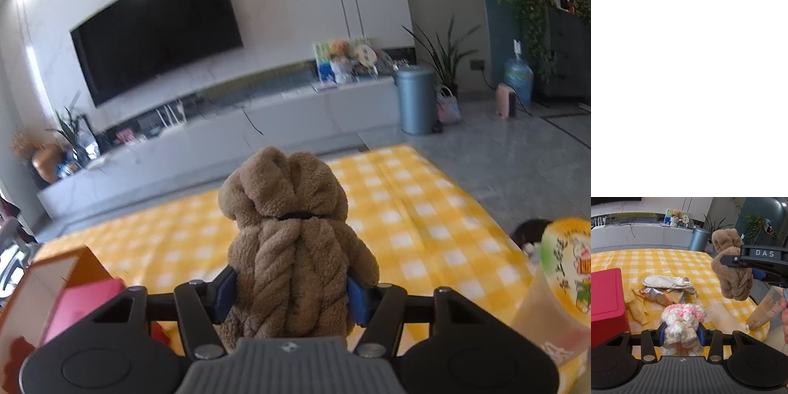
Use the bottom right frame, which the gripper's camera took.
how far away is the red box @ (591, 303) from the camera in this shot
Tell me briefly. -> It's roughly 10.7 centimeters from the lens.
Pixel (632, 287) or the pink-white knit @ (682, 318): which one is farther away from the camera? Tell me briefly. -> It would be pixel (632, 287).
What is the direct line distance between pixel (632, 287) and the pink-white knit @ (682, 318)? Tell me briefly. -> Straight line: 24.8 centimeters.
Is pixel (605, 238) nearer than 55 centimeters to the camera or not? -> no
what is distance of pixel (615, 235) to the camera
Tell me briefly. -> Approximately 115.2 centimeters.
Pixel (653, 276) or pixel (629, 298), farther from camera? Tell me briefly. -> Pixel (653, 276) is the farther one.
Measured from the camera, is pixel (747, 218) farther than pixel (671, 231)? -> yes
